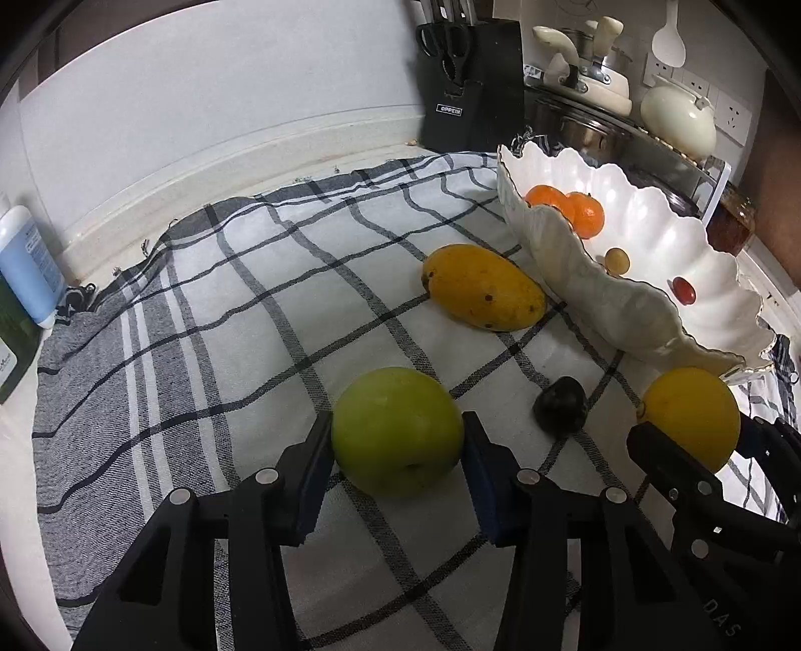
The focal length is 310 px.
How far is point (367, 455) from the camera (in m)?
0.091
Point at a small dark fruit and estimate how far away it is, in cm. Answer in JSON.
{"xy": [560, 410], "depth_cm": 12.5}
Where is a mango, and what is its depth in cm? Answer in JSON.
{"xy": [476, 286], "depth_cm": 15.3}
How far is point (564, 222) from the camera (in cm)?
12.2
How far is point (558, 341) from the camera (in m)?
0.171
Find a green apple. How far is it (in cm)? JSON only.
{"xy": [396, 430], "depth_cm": 9.2}
